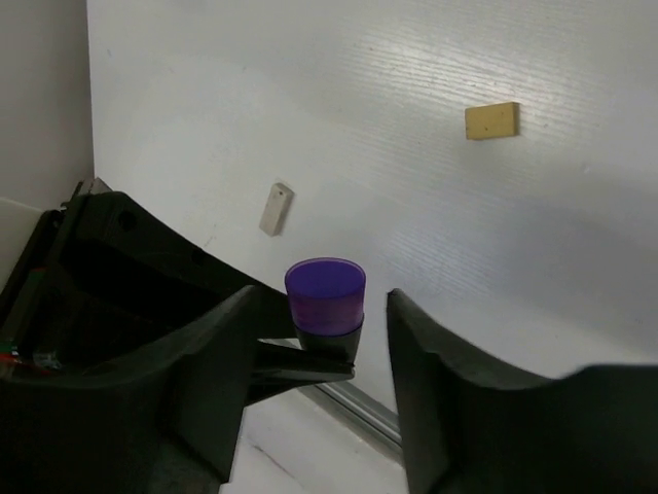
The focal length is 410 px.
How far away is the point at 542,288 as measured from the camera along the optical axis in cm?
29.5

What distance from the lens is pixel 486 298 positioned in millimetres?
321

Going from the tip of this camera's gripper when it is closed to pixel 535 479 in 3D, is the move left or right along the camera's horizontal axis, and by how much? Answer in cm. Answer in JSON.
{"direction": "right", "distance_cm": 2.8}

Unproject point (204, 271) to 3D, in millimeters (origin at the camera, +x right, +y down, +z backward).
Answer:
(-54, 11, -163)

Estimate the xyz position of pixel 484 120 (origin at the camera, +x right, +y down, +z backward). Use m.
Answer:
(0.101, -0.085, -0.278)

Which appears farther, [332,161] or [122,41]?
[122,41]

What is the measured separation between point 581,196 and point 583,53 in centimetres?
8.9

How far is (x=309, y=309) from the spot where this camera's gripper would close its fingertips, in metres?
0.007

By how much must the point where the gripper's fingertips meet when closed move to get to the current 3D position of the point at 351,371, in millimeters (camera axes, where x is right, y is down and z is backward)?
(12, 39, -34)

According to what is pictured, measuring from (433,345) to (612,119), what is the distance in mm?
237

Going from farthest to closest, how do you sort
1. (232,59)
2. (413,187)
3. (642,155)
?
(232,59) > (413,187) > (642,155)

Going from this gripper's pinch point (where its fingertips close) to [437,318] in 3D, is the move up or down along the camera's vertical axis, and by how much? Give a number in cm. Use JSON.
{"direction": "down", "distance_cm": 4.5}

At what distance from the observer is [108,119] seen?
0.55 meters

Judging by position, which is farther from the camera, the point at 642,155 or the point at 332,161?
the point at 332,161

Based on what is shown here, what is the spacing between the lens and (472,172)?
0.30 metres

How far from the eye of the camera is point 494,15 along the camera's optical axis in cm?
26.7

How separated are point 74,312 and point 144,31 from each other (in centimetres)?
45.9

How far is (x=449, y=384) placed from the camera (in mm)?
67

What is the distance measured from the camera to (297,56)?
360 millimetres

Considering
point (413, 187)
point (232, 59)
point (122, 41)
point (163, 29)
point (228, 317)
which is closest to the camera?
point (228, 317)

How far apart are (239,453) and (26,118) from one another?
56.0cm

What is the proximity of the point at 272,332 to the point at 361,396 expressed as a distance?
0.27m

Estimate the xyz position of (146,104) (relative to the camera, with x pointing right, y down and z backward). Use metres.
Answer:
(-0.238, -0.174, -0.498)

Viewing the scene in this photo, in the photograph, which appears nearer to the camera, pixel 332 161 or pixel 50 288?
pixel 50 288

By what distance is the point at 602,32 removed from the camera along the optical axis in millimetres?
239

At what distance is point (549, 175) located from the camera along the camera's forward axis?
10.77 inches

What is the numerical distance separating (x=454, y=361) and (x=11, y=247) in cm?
14.3
